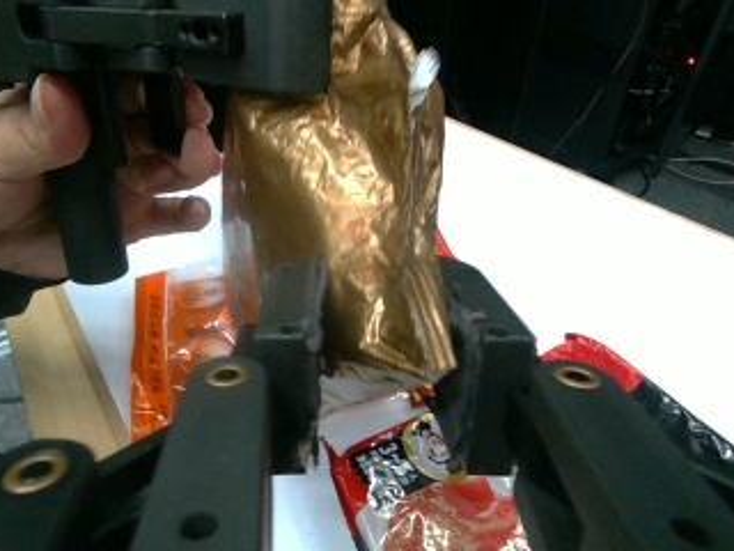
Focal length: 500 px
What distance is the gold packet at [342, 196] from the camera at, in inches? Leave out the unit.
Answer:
4.3
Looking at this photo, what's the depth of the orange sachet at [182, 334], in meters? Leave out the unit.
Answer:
0.338
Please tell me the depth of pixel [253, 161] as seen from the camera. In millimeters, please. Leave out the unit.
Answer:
122
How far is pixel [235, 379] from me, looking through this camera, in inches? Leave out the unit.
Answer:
2.6
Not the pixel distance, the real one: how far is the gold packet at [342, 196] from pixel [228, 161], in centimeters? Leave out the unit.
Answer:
5.4
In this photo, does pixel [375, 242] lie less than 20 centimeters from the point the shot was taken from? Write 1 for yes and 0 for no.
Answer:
1
